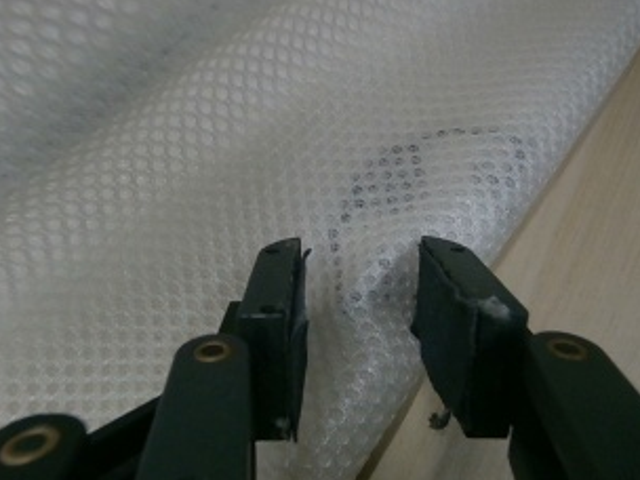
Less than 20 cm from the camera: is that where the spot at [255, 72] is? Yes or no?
Yes

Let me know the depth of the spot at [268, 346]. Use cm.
7.4

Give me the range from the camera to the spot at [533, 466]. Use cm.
6.6

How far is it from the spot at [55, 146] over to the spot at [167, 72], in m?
0.042

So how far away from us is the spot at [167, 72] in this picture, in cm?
14.9

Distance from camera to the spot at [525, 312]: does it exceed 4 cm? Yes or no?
Yes

